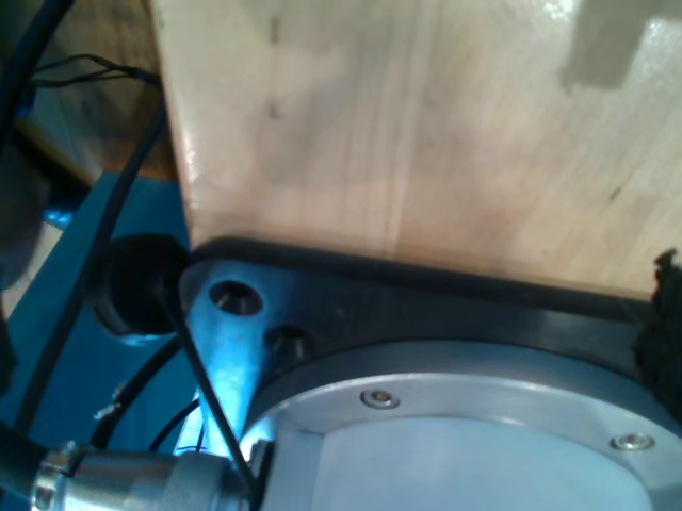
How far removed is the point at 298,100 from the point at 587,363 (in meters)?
0.077

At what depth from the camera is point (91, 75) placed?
3.583ft

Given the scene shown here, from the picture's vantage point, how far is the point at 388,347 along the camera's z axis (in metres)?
0.134

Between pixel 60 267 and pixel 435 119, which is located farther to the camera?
pixel 60 267

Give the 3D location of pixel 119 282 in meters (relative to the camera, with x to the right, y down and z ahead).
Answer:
(-0.049, 0.005, 0.146)

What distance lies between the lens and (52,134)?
1212 mm

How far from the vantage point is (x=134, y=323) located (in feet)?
0.484

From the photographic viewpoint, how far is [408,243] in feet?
0.423

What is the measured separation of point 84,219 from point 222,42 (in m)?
1.102

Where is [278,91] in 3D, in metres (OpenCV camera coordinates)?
(-0.010, -0.028, 0.108)

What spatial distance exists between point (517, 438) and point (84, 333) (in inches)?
35.62

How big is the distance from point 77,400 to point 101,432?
2.431ft

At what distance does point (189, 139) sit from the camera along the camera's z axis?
0.390ft

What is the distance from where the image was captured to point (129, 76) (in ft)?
3.519

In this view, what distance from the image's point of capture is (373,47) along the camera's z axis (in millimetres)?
100

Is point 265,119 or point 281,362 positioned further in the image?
point 281,362

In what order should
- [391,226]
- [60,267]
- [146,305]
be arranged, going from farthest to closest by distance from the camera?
[60,267], [146,305], [391,226]
